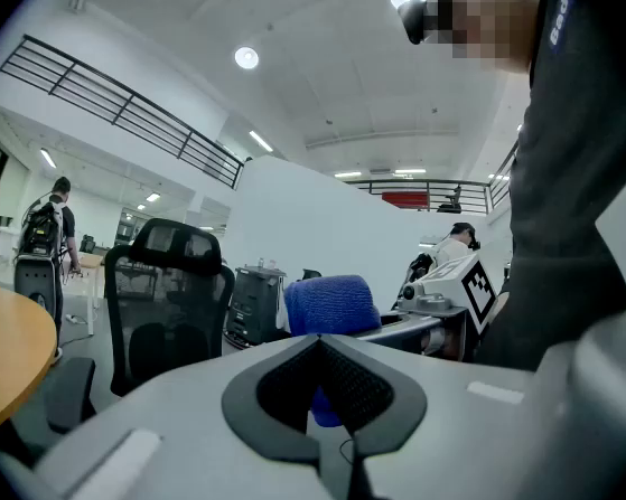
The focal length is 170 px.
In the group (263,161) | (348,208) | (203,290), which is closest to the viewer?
(203,290)

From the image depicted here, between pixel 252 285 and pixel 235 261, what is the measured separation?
1.583 metres

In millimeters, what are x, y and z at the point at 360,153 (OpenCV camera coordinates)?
(1910, -3964, 6269)

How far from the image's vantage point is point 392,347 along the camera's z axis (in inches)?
4.64

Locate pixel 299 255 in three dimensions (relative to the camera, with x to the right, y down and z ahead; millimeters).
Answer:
(-215, 88, 2693)

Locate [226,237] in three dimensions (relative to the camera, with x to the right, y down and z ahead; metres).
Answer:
(-1.988, -0.290, 3.663)

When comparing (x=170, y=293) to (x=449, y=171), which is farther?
(x=449, y=171)

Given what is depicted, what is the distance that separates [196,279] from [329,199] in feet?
7.834

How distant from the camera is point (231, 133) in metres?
5.073

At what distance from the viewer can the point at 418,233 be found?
6.679 ft

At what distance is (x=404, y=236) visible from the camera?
6.905ft

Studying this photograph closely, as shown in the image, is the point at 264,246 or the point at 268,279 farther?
the point at 264,246

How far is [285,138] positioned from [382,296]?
6.153 meters

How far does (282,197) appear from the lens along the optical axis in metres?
3.143

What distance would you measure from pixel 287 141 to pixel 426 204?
5.153 m

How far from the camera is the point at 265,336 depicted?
200.7 centimetres

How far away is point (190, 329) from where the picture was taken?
1.830ft

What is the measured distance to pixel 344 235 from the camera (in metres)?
2.455

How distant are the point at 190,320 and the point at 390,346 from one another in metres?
0.745

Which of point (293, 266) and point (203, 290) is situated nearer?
point (203, 290)

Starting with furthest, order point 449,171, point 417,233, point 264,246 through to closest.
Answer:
point 449,171 → point 264,246 → point 417,233

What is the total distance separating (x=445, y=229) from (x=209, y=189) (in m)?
5.369

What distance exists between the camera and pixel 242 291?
2.052 metres
